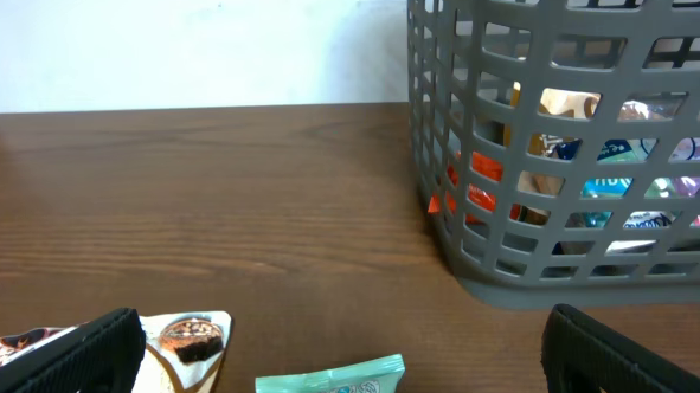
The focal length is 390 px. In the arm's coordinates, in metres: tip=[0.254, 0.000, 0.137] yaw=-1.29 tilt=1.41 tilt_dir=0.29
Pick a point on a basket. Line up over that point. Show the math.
Basket: pixel (579, 261)
Spot straight below the gripper: below the picture
Error right in the picture ≈ 0.154 m
Error up in the picture ≈ 0.111 m
Picture right, in the arm's axes = (cos(yaw), sin(yaw)) = (cos(-1.29), sin(-1.29)) = (0.277, -0.961)
Picture up, in the arm's axes = (-sin(yaw), cos(yaw)) = (0.961, 0.277)
Move = error right × picture right + error up × picture up = 0.154 × (0.277, -0.961) + 0.111 × (0.961, 0.277) = (0.149, -0.117) m
Goal = tip + move = (0.254, 0.000) + (0.149, -0.117) = (0.403, -0.117) m
Length of the move = √(0.149² + (-0.117)²) = 0.189 m
Lined up before moving (within 0.02 m)? 0.189 ≥ 0.02, so no
